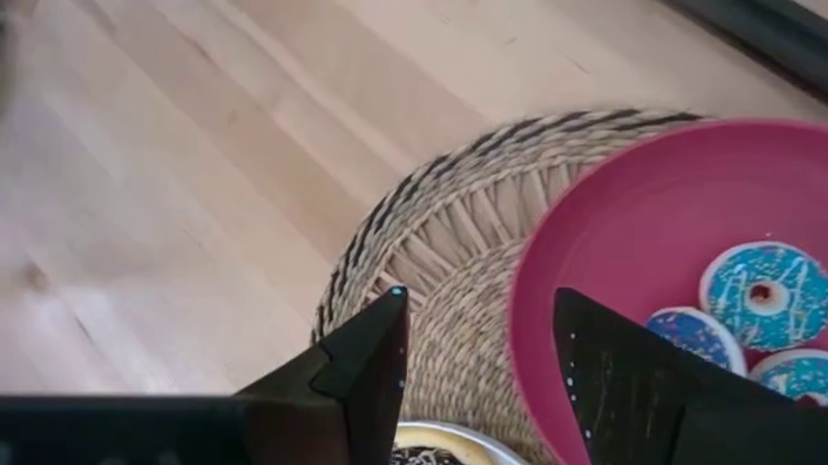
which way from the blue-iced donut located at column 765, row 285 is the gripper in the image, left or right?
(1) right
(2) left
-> 2
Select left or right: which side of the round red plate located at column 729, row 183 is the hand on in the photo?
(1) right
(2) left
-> 2
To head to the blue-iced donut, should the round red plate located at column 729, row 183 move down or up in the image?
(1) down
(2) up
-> 1
